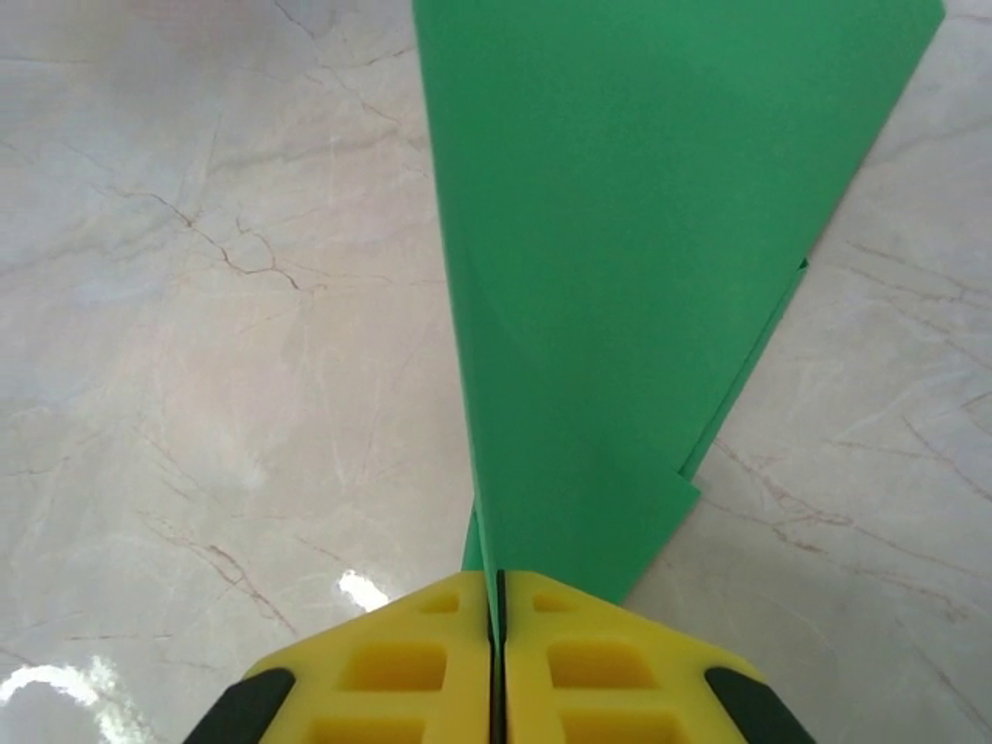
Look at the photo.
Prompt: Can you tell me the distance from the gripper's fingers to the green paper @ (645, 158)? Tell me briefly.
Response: 9.1 cm from the fingertips.

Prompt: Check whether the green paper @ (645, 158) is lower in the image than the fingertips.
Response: No.

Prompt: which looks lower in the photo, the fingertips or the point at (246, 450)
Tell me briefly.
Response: In the photo, the fingertips appear lower than the point at (246, 450).

